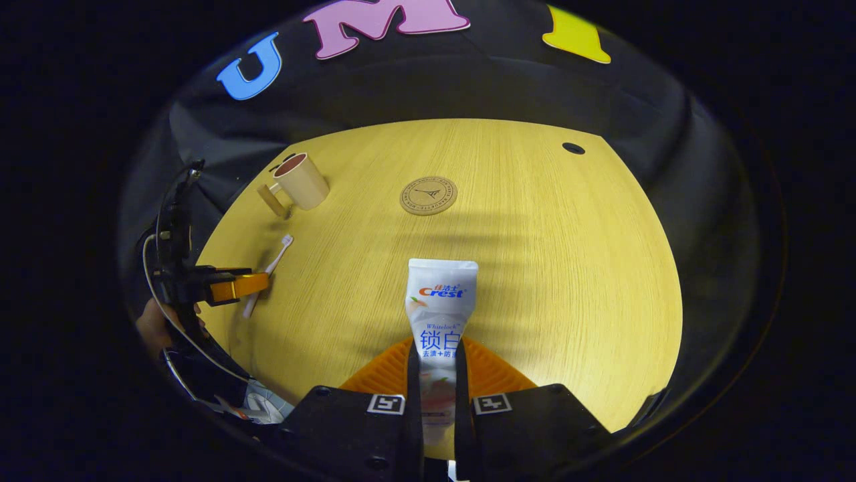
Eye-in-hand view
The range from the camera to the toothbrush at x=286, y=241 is 33.8 centimeters.
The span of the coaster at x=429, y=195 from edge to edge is 9.5 centimeters.
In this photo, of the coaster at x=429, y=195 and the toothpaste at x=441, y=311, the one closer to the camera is the toothpaste.
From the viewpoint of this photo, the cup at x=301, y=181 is 32.9 centimeters away.
